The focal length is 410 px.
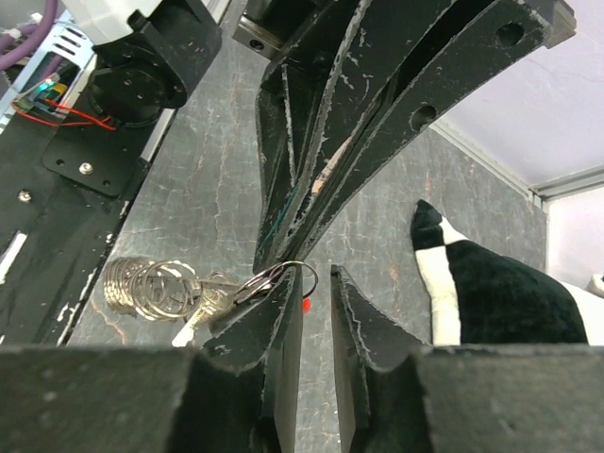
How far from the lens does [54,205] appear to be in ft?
1.196

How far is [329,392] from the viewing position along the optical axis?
46.5cm

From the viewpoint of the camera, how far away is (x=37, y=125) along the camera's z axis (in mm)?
370

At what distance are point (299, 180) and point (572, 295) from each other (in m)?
0.498

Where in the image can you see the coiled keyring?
(149, 288)

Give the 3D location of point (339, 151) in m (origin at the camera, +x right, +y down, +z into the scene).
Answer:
(0.012, -0.024, 0.131)

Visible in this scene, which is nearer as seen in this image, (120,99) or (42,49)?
(120,99)

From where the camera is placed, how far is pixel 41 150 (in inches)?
14.47

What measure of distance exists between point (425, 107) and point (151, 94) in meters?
0.255

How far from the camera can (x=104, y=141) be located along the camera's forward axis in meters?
0.391

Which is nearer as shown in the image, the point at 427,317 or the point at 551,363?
the point at 551,363

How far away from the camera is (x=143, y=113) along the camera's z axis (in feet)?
1.261

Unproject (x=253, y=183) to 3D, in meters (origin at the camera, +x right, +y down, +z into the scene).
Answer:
(-0.055, -0.049, 0.473)

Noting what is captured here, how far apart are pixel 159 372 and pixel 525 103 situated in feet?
2.539

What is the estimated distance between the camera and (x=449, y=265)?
55.1 centimetres

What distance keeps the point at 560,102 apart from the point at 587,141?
0.377ft

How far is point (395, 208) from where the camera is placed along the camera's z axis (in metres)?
0.581

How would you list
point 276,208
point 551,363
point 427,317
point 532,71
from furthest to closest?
point 532,71
point 427,317
point 276,208
point 551,363
